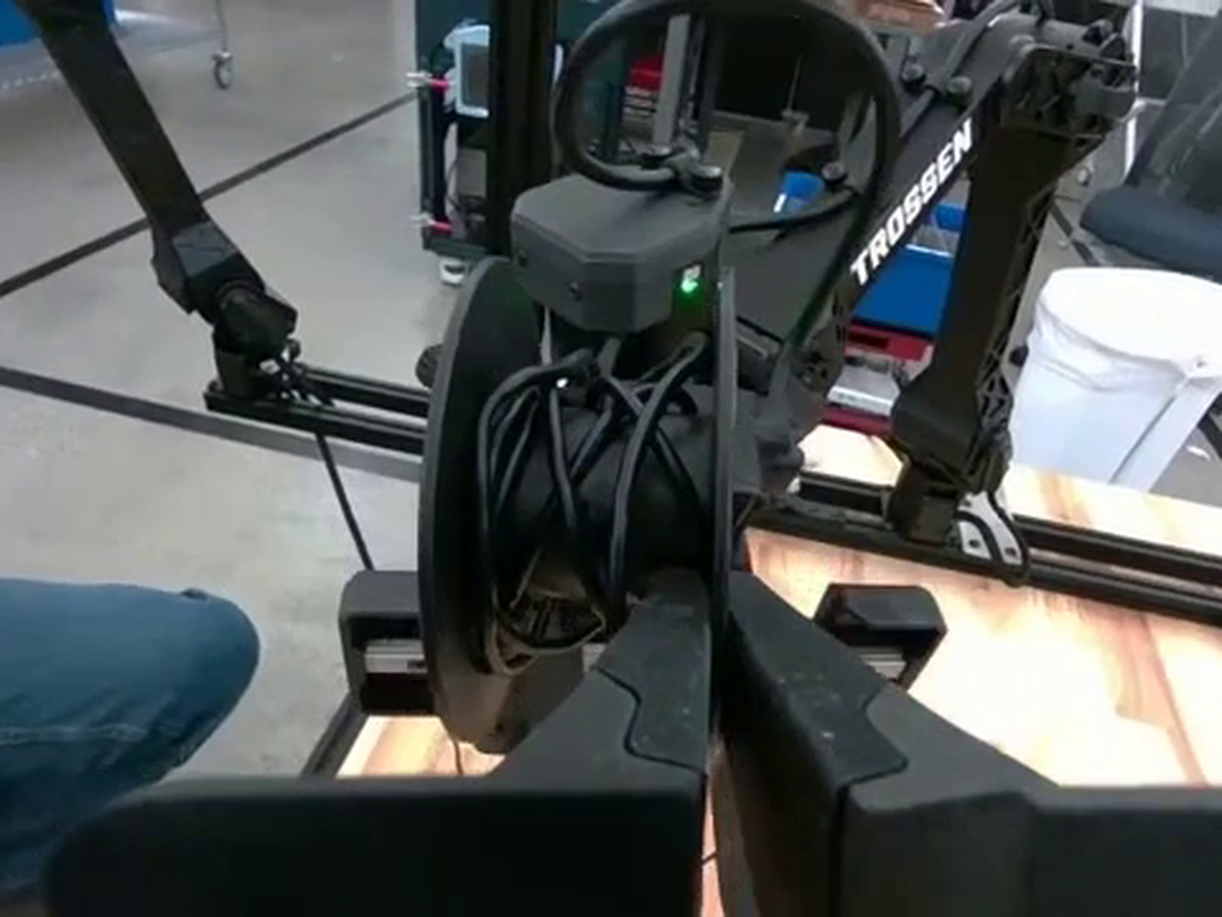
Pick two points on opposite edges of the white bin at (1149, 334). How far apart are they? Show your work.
True size ≈ 38.0 cm
Edge pixels: (1028, 351), (1216, 397)
Apparent size = √((1216 - 1028)² + (397 - 351)²) = 194 px
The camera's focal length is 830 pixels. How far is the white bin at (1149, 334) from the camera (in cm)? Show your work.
Depth = focal length · true size / apparent size = 830 · 38.0 / 194 = 162.6 cm
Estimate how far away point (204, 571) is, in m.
1.612
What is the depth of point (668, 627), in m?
0.085
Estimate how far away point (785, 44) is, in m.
3.255
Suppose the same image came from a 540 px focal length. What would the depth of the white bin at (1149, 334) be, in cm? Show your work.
Depth = focal length · true size / apparent size = 540 · 38.0 / 194 = 105.8 cm
